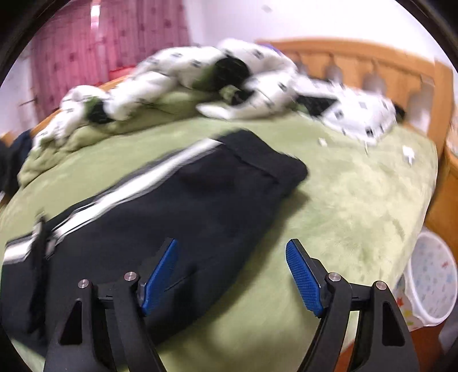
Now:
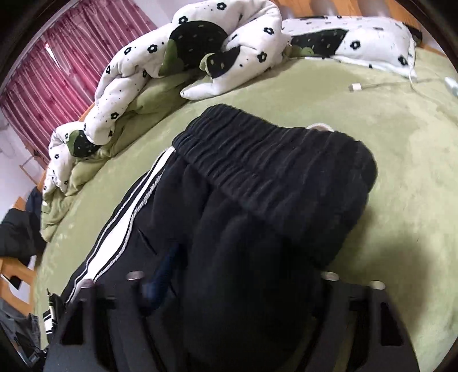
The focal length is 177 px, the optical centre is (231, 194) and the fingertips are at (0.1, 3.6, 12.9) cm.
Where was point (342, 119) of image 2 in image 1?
[305, 156]
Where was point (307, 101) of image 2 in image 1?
[288, 143]
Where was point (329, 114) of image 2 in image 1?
[299, 152]
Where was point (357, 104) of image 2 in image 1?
[318, 151]
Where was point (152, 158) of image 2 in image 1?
[170, 146]
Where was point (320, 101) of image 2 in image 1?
[296, 144]
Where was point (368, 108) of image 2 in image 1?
[324, 154]
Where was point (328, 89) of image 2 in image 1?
[305, 140]
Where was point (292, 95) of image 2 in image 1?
[282, 137]
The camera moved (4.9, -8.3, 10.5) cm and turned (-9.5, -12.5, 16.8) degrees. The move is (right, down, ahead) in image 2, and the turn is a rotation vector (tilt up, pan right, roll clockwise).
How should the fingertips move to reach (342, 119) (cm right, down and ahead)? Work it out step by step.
Same point in image 1: (305, 156)
Lens distortion: too large to triangulate
Estimated depth ~ 14.9 cm
Right of the camera ~ 11.7 cm
Down from the camera ~ -8.1 cm
From the fingertips = (right, down, depth) - fingertips = (11.7, -8.1, 14.9) - (0.1, 3.6, 12.9) = (11.6, -11.7, 2.0) cm
Would the fingertips close on that exact spot? no
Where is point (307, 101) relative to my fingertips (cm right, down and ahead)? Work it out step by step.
Same point in image 1: (288, 143)
Lens distortion: too large to triangulate
Estimated depth ~ 19.8 cm
Right of the camera ~ 10.2 cm
Down from the camera ~ -12.6 cm
From the fingertips = (right, down, depth) - fingertips = (10.2, -12.6, 19.8) - (0.1, 3.6, 12.9) = (10.1, -16.2, 6.9) cm
Would the fingertips close on that exact spot? no
